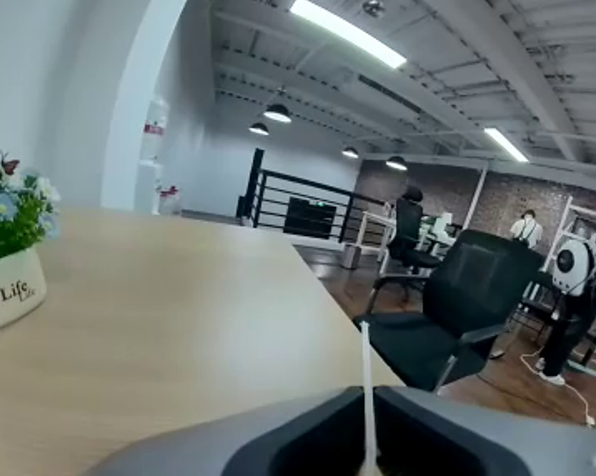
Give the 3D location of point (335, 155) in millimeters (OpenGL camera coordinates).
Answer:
(750, 1763, -5218)

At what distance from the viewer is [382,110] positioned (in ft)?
14.046

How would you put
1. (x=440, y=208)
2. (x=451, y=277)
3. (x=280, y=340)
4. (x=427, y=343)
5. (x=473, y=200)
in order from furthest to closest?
(x=440, y=208)
(x=473, y=200)
(x=451, y=277)
(x=427, y=343)
(x=280, y=340)

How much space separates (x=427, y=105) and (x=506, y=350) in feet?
11.620

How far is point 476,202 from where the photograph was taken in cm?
404.9

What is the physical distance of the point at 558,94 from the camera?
167.3 centimetres

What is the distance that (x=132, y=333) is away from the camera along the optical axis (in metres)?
0.273

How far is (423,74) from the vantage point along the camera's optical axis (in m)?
2.871

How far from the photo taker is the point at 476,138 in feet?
12.104

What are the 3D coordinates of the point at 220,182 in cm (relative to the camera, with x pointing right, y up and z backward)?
(-163.9, 116.8, -535.5)

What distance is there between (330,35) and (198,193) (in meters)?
3.904

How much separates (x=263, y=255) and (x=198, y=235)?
0.199 meters

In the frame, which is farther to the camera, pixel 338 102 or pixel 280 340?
pixel 338 102

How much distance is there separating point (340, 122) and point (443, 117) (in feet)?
7.392

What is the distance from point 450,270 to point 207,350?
3.832ft

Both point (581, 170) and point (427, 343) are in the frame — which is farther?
point (581, 170)

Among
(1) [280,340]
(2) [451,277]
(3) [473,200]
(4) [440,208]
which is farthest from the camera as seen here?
(4) [440,208]

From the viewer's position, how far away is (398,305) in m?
2.337

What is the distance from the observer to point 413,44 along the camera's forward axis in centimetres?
235.1

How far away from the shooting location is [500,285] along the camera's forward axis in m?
0.827

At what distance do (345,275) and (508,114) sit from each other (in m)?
3.335

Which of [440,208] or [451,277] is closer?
[451,277]

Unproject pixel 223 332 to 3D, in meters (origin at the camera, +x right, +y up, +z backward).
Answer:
(-0.099, -0.120, -0.318)
